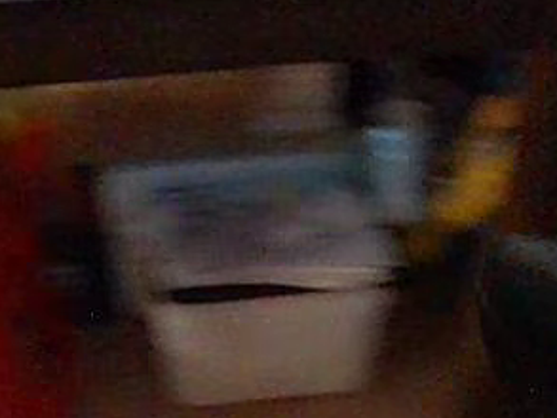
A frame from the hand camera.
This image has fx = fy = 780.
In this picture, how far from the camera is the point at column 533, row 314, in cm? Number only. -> 9.3
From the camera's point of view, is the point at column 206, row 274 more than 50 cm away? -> yes
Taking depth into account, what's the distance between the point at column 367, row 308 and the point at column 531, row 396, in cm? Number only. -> 95.8
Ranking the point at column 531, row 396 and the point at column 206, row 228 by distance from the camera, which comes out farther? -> point at column 206, row 228
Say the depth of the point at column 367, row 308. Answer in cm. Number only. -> 104.2
